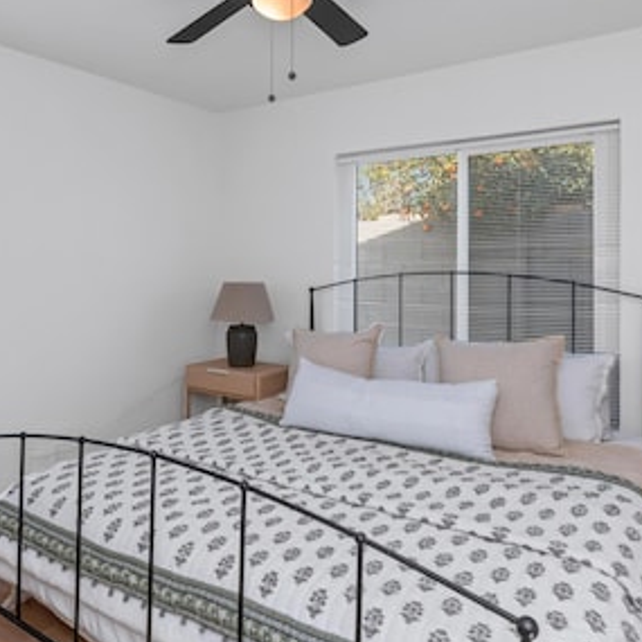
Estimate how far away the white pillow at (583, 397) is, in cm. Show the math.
Edges: (586, 353), (586, 441)
Real size ≈ 37.8 cm
Apparent size = 441 − 353 = 88 px
Focal length ≈ 630 px
Distance = focal length × real size ÷ apparent size = 630 × 37.8 ÷ 88 = 270.6 cm
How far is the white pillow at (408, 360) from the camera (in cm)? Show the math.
Edges: (374, 364), (435, 360)
Real size ≈ 30.2 cm
Apparent size = √((435 − 374)² + (364 − 360)²) = 61 px
Distance = focal length × real size ÷ apparent size = 630 × 30.2 ÷ 61 = 311.9 cm
